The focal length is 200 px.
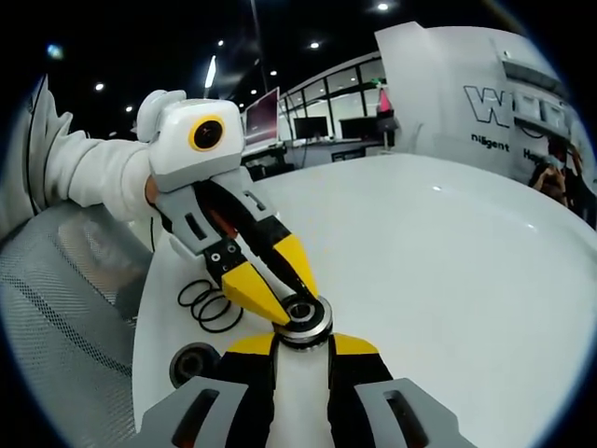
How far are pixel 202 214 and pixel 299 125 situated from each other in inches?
104.81

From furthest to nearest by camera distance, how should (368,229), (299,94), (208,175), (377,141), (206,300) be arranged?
(299,94) > (377,141) > (368,229) > (206,300) > (208,175)

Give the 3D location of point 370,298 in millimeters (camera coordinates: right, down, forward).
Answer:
(57, 50, 150)

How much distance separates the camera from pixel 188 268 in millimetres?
227

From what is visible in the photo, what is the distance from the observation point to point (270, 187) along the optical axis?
532mm

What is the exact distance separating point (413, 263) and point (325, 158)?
2.09m

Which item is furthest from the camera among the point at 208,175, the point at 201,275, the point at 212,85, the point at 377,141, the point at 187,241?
the point at 212,85

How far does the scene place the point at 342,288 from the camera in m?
0.17

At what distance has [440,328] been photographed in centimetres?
10.7

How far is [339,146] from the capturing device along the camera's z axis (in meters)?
1.94

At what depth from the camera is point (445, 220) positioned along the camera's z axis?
0.24 meters

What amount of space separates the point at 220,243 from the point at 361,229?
186mm

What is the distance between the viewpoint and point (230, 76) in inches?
23.46

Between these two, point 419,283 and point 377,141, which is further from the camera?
point 377,141

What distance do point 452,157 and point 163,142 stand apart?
2.36m

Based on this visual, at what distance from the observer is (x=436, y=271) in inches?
6.24

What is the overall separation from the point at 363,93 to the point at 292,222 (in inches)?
143.78

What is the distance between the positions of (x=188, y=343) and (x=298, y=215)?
24.9 cm

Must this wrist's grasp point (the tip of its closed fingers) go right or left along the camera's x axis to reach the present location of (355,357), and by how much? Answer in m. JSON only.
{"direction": "right", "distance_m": 0.022}

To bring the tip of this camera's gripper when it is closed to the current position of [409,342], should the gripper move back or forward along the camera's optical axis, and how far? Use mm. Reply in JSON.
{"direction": "back", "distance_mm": 19}

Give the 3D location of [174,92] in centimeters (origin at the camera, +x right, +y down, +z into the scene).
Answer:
(-10.1, -11.6, 10.1)

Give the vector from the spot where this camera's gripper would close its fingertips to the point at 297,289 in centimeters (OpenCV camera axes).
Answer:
(-0.7, -2.5, 1.1)

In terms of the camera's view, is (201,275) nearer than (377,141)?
Yes

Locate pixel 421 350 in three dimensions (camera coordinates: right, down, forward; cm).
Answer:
(8.0, 7.6, 9.8)

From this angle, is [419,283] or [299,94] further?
[299,94]

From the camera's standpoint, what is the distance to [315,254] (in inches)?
8.58

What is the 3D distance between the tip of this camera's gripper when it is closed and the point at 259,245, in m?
0.07
